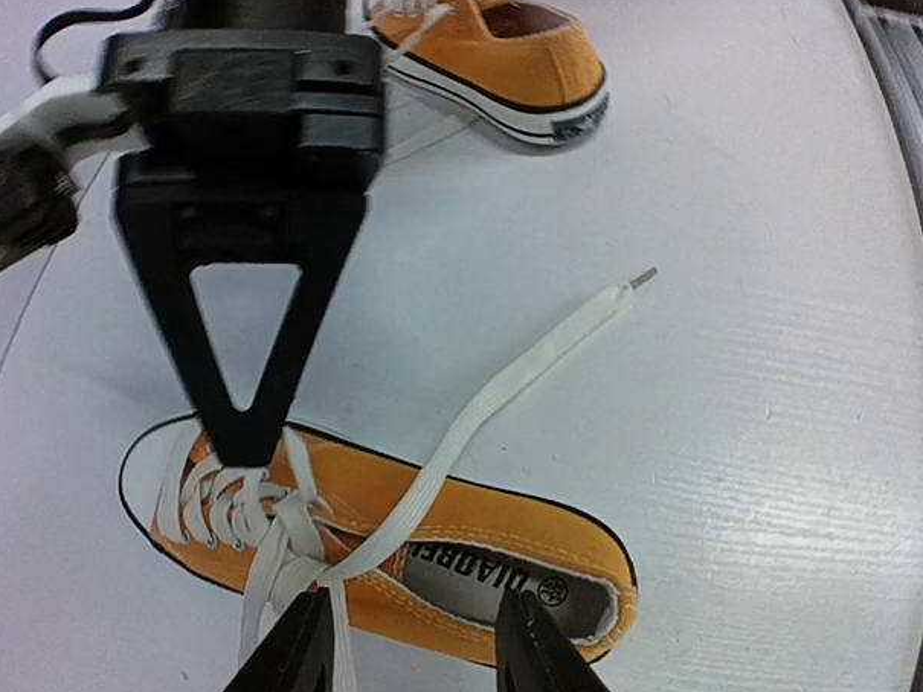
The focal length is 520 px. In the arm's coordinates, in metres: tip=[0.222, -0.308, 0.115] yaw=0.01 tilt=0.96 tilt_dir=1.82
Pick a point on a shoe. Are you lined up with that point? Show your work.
Shoe: pixel (498, 52)
Spot straight below the gripper: (516, 599)
Offset right in the picture: about 0.027 m (measured in the arm's xy plane; from this camera angle, the point appears left of the landing spot)
Offset up in the picture: about 0.252 m
Picture right, in the arm's axes = (cos(yaw), sin(yaw)) = (cos(0.01), sin(0.01)) = (1.000, 0.010)
Picture up, in the arm's axes = (-sin(yaw), cos(yaw)) = (-0.010, 1.000)
Move = offset right * picture right + offset up * picture up = 0.027 * (1.000, 0.010) + 0.252 * (-0.010, 1.000) = (0.024, 0.252) m
Target = tip + move = (0.222, -0.308) + (0.024, 0.252) = (0.246, -0.056) m
Length of the move = sqrt(0.024^2 + 0.252^2) = 0.253 m
Lined up (within 0.02 m)? 0.253 >= 0.02, so no
